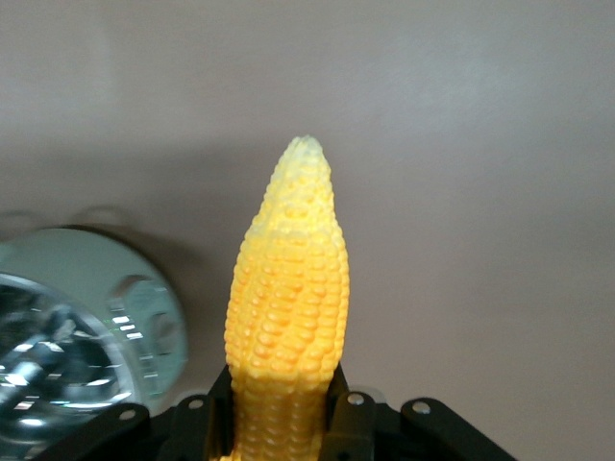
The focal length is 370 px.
Looking at this photo, is the point at (412, 18) farther from the camera than the point at (258, 369)? (yes/no) Answer: Yes
900 millimeters — is the point at (529, 240) closer than that to the camera? (yes/no) Answer: Yes
The point at (279, 398) — depth? Answer: 112 millimeters
